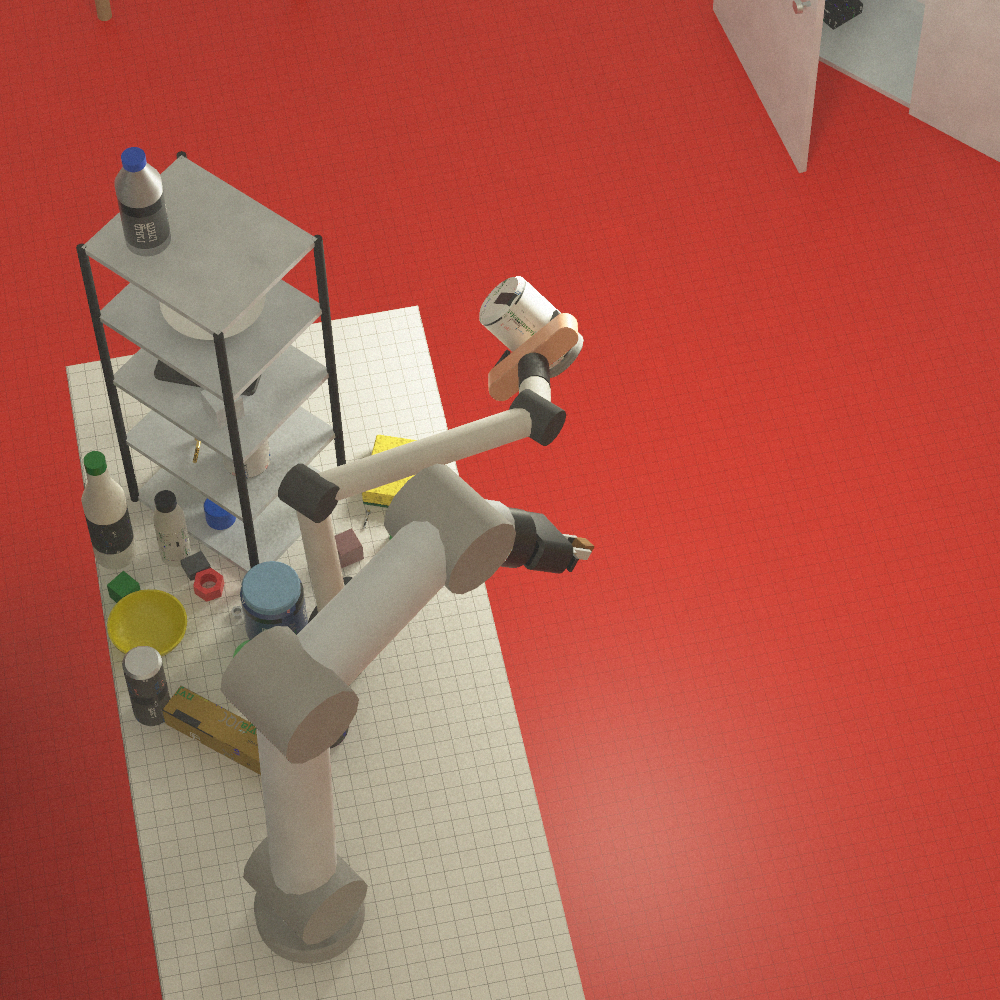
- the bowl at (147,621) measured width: 0.11m.
